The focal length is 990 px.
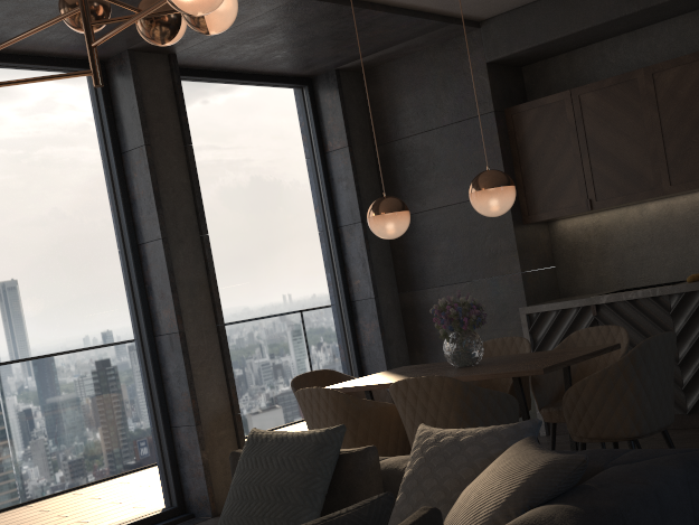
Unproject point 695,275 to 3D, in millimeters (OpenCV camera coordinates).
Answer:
(2267, 86, 6357)

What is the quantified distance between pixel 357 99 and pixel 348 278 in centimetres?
143

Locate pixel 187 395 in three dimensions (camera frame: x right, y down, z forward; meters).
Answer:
(-1.03, 0.85, 6.33)

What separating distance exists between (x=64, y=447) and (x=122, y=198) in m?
1.62

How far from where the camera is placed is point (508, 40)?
712cm

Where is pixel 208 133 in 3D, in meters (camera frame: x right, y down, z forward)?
(-0.99, -0.91, 7.16)

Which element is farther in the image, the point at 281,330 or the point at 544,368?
the point at 281,330

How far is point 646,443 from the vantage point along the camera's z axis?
611cm

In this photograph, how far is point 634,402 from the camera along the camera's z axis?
4312mm

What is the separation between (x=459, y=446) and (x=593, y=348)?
189cm

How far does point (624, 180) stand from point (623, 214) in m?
0.46

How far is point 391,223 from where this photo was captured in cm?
537

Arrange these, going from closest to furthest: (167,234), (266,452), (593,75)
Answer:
1. (266,452)
2. (167,234)
3. (593,75)

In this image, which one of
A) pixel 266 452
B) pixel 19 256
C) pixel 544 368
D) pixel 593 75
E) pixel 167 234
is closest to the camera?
pixel 266 452

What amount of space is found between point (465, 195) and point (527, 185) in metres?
0.48

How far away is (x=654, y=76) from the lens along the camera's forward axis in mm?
6546

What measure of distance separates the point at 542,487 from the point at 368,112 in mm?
5712

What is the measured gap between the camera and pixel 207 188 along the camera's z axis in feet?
23.2

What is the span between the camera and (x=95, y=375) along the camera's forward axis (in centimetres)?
619

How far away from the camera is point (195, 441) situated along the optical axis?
249 inches

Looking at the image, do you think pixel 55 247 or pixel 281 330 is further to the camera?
pixel 281 330

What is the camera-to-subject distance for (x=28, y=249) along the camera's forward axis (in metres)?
6.01

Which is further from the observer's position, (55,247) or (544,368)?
(55,247)
